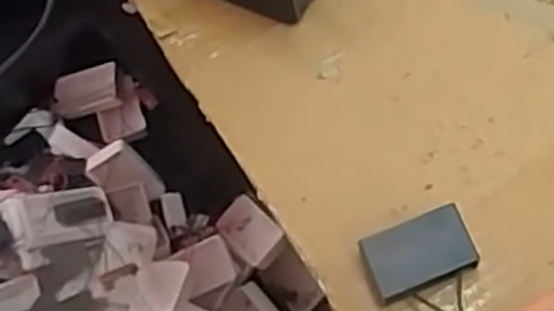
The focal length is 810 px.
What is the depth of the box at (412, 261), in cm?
37.2
